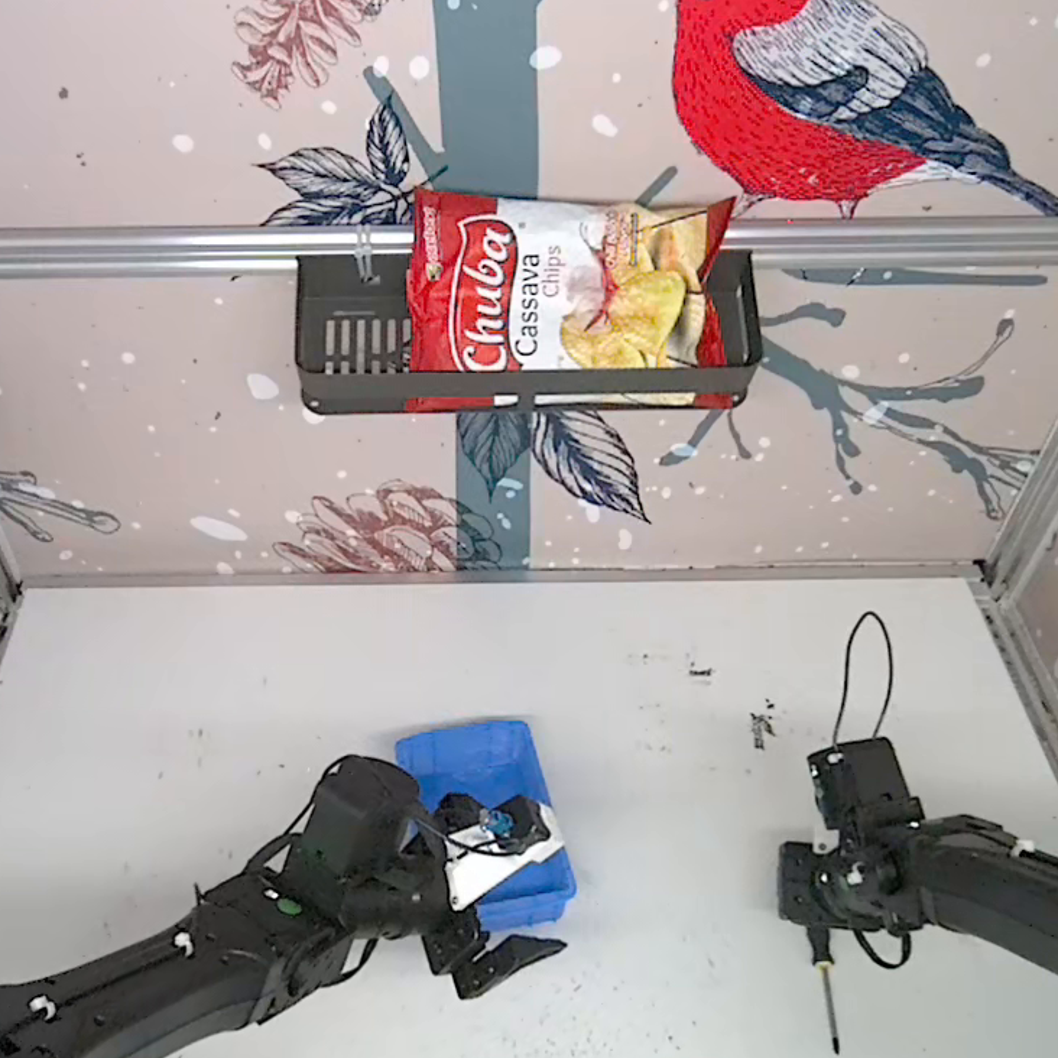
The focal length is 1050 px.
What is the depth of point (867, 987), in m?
0.915
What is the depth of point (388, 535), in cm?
124.2
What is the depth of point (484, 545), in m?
1.244
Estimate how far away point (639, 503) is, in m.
1.217
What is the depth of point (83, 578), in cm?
128.9
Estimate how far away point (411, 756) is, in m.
1.024
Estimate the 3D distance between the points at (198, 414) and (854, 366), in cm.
67.9
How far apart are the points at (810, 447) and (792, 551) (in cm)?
15.2
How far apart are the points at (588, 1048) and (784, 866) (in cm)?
22.4
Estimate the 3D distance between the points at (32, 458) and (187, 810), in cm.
42.7
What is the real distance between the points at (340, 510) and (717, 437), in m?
0.430
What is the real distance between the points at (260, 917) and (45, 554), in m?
0.763
